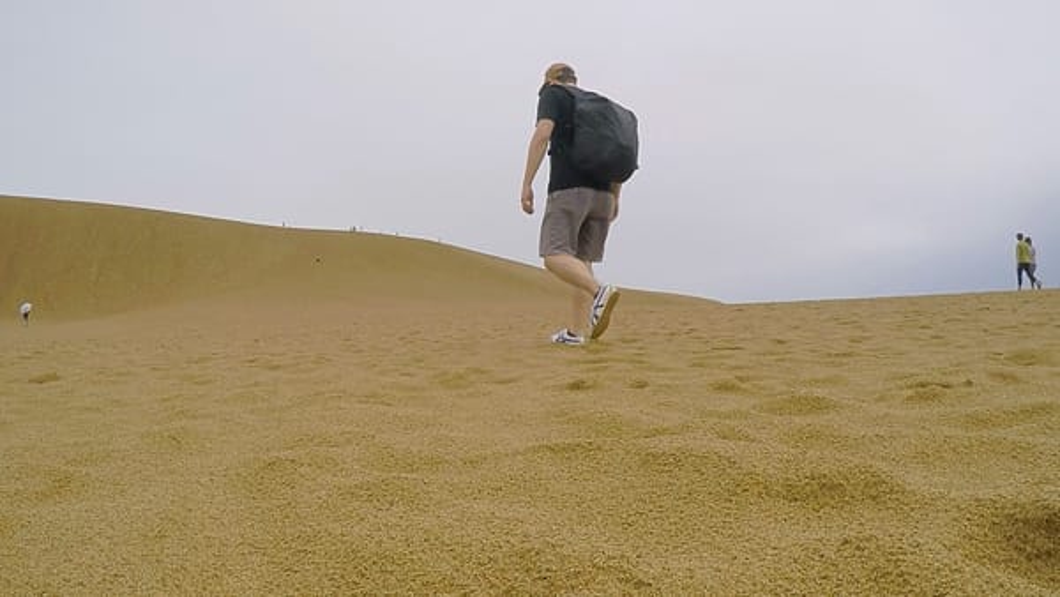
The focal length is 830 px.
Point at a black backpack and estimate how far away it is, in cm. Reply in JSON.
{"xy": [601, 136], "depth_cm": 492.7}
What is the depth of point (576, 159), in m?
4.985
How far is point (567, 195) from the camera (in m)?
5.081
